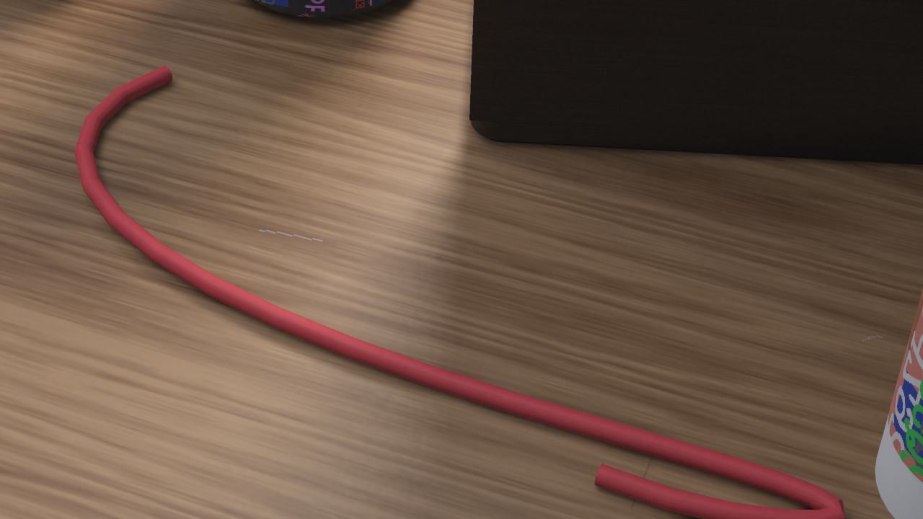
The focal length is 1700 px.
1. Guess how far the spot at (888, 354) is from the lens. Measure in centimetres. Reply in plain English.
About 38.6 centimetres from the camera.
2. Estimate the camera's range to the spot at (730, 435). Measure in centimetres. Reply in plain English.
Somewhere near 36.6 centimetres.
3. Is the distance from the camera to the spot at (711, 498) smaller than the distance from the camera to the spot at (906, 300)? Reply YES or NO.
YES
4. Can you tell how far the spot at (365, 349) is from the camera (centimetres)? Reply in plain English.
Around 37.6 centimetres.
